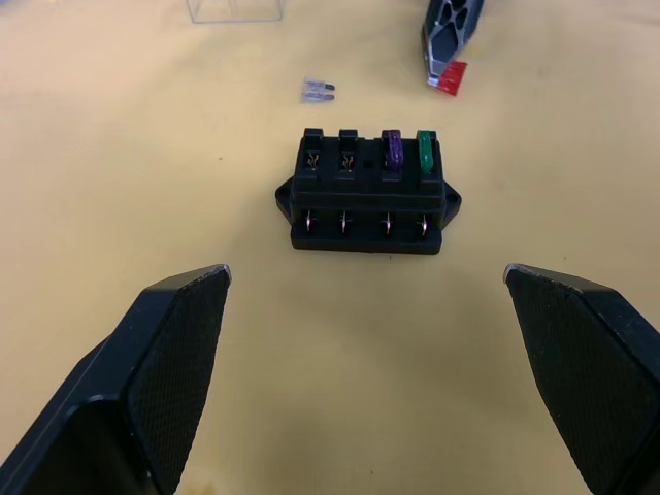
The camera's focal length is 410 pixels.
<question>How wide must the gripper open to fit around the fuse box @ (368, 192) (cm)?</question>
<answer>Best guess: 4.9 centimeters.</answer>
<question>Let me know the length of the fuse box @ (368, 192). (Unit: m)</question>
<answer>I'd say 0.082 meters.</answer>
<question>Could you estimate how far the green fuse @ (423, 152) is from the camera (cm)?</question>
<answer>I'd say 16.2 centimeters.</answer>
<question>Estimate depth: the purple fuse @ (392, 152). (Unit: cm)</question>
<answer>Roughly 16.1 centimeters.</answer>
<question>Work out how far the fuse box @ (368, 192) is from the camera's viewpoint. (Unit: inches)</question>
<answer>Somewhere near 6.3 inches.</answer>
